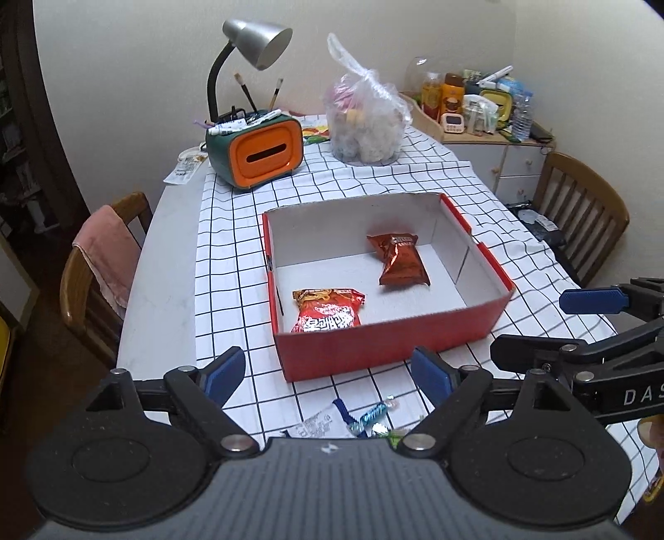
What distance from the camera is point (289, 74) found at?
0.869 metres

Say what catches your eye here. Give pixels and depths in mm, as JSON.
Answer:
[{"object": "shallow red cardboard box", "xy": [386, 347], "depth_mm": 332}, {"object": "dining table", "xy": [166, 258], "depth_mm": 522}, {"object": "orange-fronted green desk organiser", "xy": [257, 156], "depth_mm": 622}, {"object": "pink towel", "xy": [110, 254], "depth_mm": 601}, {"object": "grey gooseneck lamp", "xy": [257, 42], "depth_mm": 560}, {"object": "darker red-brown foil packet", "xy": [401, 262], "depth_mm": 435}]

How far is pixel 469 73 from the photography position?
0.956m

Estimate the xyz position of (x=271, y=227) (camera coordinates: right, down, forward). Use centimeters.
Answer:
(-8.2, -7.2, 44.0)

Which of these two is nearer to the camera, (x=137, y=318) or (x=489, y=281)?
(x=489, y=281)

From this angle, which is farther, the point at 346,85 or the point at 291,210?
the point at 346,85

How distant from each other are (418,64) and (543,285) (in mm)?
840

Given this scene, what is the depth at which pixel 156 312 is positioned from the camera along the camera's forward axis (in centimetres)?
43.5

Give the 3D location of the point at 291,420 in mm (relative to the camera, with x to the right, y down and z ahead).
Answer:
(-42, 163, 327)

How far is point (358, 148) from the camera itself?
2.360 ft

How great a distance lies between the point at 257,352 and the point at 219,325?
72 millimetres

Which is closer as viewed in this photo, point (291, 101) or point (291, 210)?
point (291, 210)

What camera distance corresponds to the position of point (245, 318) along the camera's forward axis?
1.403 ft

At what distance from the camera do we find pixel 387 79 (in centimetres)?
93.5

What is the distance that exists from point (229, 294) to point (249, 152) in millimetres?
319

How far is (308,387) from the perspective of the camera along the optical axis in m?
0.356

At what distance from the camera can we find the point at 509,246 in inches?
19.93

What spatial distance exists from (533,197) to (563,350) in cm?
127.3
